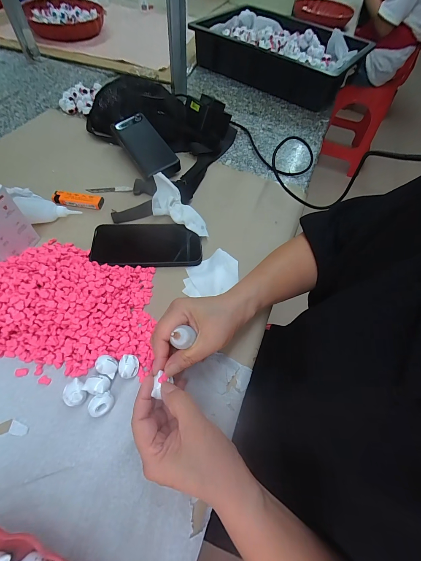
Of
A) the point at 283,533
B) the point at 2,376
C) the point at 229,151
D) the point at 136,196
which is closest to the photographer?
the point at 283,533

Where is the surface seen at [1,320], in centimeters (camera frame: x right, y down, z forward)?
(-24.2, 4.6, 29.8)

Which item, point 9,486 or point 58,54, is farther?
point 58,54

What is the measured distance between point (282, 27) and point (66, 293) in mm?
1016

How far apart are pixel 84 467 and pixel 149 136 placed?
52.4 cm

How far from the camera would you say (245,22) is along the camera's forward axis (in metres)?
0.806

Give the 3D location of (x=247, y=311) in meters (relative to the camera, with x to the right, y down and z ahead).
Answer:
(0.042, 0.034, 0.287)

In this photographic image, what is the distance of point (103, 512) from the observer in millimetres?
236

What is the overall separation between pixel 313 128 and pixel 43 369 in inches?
29.47

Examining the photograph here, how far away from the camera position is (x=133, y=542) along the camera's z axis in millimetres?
227

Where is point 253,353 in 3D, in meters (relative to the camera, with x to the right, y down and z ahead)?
(0.056, 0.094, 0.329)

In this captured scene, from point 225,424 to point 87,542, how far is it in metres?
0.153

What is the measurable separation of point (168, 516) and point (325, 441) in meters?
0.160

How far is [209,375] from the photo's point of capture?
30.6cm

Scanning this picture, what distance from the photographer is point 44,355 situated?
299 mm

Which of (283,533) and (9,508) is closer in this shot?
(283,533)

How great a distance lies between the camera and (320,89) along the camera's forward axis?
0.653 m

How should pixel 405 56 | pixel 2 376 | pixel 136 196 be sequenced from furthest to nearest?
pixel 405 56
pixel 136 196
pixel 2 376

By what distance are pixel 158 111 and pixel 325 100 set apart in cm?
47.0

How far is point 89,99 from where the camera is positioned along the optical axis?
59.0 cm

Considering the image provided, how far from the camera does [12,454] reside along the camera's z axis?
25.7 cm

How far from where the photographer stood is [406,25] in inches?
45.37
